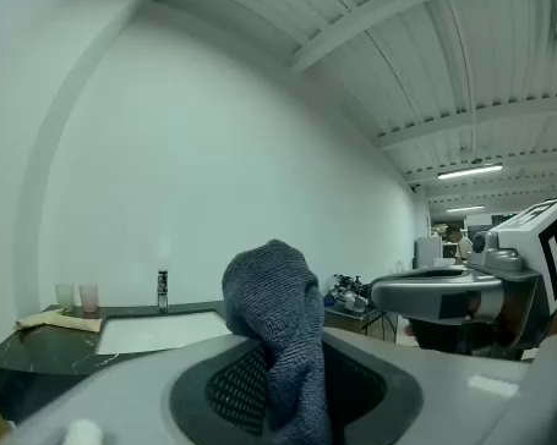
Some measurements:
Find the depth of pixel x=362, y=239.
1.85 m, roughly.
Not the pixel distance, the real one: how far is pixel x=385, y=163 from pixel x=312, y=265?
Best guess: 2.36 m.
Is pixel x=345, y=316 more than 2 m from where the picture was taken? Write 1 for yes and 0 for no.
0
How far away from the viewer does pixel x=200, y=148 sit?
0.91 m.
What's the z-distance of pixel x=385, y=163 from the camera?
Roughly 2.67 m from the viewpoint.
If I'm looking through this camera, how far away is pixel x=392, y=224?
It's 2.52 m away.
pixel x=312, y=265 vs pixel x=420, y=216, which is further away
Pixel x=420, y=216, it's more distant.
